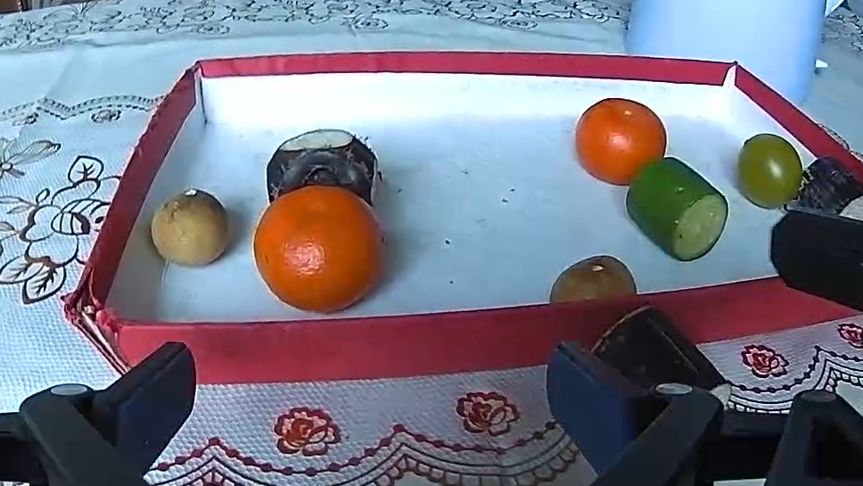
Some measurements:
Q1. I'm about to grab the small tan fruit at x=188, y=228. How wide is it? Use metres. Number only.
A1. 0.028

